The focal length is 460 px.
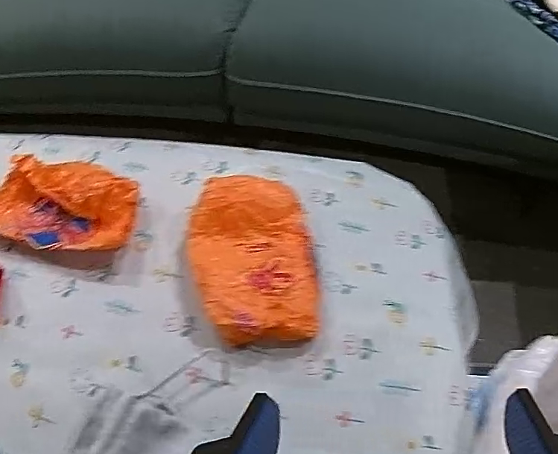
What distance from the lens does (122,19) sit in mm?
719

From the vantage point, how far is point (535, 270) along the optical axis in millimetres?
917

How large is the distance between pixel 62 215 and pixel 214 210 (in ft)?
0.43

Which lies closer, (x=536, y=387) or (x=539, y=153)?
(x=536, y=387)

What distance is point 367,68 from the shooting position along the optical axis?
71.1cm

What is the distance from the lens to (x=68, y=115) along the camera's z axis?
2.735ft

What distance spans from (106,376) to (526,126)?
0.77 metres

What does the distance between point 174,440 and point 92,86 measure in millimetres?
692

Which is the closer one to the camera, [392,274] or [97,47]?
[392,274]

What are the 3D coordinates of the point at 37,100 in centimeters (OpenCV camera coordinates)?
(-47.8, -24.9, 77.8)

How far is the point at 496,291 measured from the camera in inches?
34.50

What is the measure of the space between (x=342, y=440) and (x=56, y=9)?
0.87m

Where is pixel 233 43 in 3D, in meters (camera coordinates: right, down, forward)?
(-0.087, -0.302, 0.720)

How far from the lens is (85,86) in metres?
0.76

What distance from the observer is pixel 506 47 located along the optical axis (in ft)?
2.43

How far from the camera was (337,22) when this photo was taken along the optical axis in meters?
0.72

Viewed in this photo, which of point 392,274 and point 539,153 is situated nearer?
point 392,274

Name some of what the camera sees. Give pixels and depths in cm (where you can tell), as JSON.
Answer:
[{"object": "clear plastic scrap", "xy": [127, 428]}, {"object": "flatter orange packet", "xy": [254, 260], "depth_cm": 30.7}, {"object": "crumpled orange wrapper", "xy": [64, 197], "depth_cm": 34.4}, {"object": "dark green corner sofa", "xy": [388, 40], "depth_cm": 71.1}]
